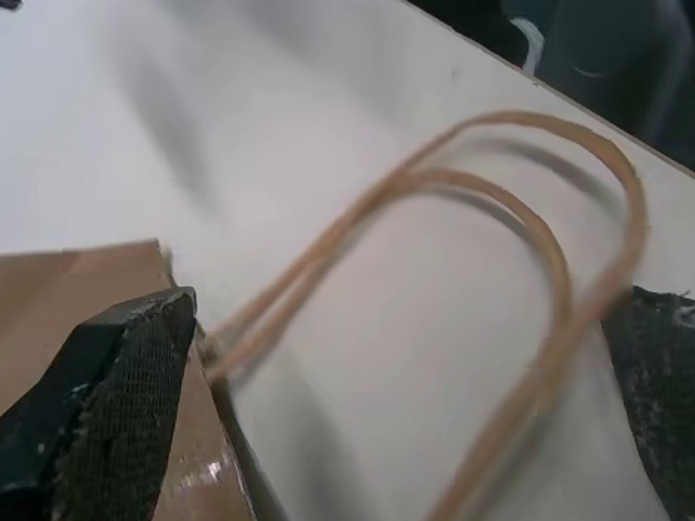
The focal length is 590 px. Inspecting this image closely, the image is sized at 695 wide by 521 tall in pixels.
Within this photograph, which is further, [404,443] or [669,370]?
[404,443]

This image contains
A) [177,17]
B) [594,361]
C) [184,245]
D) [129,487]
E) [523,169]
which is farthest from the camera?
[177,17]

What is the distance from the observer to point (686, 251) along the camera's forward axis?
0.099 metres

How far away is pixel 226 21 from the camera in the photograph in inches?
8.99

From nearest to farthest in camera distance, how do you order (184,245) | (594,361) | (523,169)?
(594,361)
(523,169)
(184,245)

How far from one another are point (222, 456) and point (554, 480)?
0.067 metres

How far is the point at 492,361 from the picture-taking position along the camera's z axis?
0.355ft

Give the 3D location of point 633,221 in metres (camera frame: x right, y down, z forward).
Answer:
(0.052, -0.007, 0.106)

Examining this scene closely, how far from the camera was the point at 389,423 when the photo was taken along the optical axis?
114 mm

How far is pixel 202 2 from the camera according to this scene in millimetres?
249

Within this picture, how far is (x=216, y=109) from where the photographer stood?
0.204 meters

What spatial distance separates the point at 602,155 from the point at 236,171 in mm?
106

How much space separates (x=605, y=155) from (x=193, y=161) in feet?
0.431

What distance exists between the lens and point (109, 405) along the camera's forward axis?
68mm

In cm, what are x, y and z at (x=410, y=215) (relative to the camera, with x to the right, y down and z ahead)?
(1.4, -1.0, 13.4)

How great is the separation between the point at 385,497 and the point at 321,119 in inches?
4.10

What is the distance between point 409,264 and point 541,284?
3.0 centimetres

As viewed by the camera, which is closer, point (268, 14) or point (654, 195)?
point (654, 195)

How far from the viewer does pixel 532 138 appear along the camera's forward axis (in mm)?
126

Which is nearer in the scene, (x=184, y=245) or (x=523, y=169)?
(x=523, y=169)

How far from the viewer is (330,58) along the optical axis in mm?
179

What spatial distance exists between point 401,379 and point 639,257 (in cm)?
4.9

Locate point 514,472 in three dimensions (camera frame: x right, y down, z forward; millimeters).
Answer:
(28, 35, 98)
